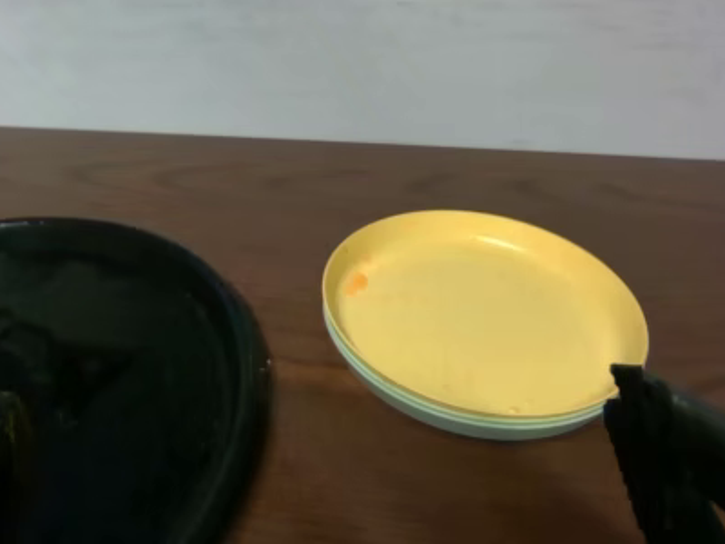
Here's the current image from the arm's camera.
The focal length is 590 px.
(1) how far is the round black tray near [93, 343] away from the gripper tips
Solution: 0.293m.
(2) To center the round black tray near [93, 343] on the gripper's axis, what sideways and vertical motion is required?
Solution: 0.129m left / 0.147m down.
